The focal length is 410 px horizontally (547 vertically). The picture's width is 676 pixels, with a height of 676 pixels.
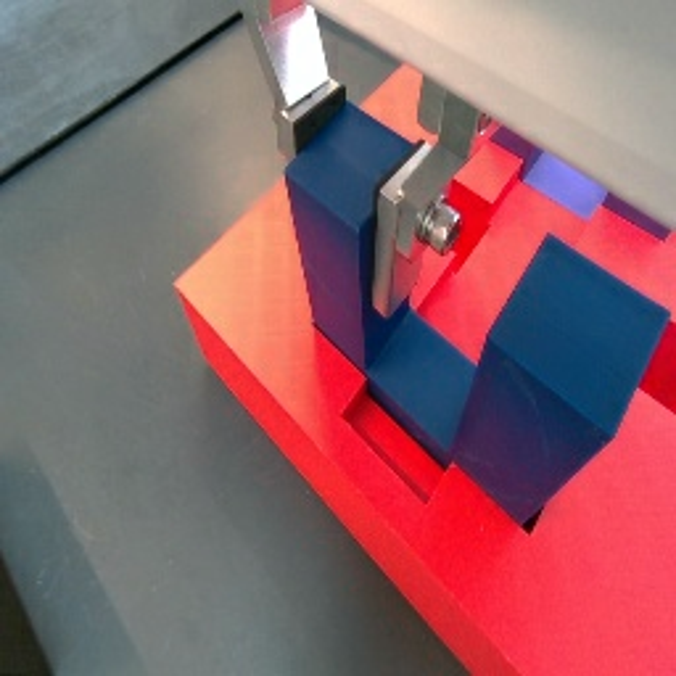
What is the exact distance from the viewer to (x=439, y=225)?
111 millimetres

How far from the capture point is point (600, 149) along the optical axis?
0.202 ft

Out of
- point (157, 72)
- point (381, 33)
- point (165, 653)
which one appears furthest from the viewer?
point (157, 72)

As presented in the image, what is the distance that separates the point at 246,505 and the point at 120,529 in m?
0.062

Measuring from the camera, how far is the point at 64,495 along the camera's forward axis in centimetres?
20.7

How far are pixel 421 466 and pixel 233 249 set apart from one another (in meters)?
0.116

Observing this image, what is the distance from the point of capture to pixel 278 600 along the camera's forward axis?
0.601 ft

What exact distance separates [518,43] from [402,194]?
4.9cm

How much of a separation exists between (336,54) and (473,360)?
0.932 feet

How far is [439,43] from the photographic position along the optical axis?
7.3cm

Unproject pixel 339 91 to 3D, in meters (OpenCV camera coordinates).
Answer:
(0.003, -0.061, 0.136)

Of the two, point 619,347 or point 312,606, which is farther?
point 312,606

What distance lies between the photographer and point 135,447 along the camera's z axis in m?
0.217

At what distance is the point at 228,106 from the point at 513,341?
313mm

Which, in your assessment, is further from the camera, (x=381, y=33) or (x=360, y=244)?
(x=360, y=244)

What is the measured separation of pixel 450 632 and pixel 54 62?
406 mm

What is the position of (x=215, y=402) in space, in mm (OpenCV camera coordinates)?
(-63, 27, 226)

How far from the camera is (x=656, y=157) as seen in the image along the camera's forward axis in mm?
57

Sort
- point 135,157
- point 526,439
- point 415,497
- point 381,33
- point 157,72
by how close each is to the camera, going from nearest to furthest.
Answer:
point 381,33
point 526,439
point 415,497
point 135,157
point 157,72

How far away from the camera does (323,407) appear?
16.3 cm

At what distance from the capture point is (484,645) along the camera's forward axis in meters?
0.133

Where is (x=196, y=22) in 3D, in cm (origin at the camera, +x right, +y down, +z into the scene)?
(-12.6, -22.2, 38.3)

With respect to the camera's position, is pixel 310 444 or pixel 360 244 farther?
pixel 310 444
